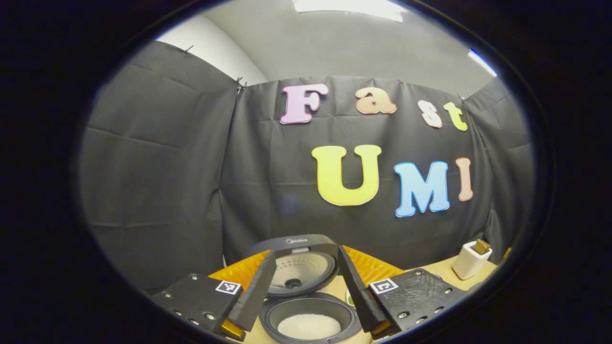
Operator: Is the separation between pixel (405, 180) and the camera under 1000 millimetres? (yes/no)
Robot: yes
Operator: Is the separation between pixel (417, 113) and the camera under 500 millimetres? (yes/no)
Robot: no
Operator: Is the separation between pixel (219, 86) and the camera under 590 millimetres? (yes/no)
Robot: no
Operator: Is the separation between pixel (405, 124) and the camera under 1000 millimetres? (yes/no)
Robot: yes
Operator: Is the separation between pixel (216, 149) and the camera under 600 millimetres? (yes/no)
Robot: no
Operator: Is the separation between pixel (254, 227) and the camera under 400 millimetres? (yes/no)
Robot: no
Operator: Depth to pixel (409, 166), please. Roughly is fine.
Robot: 668 millimetres
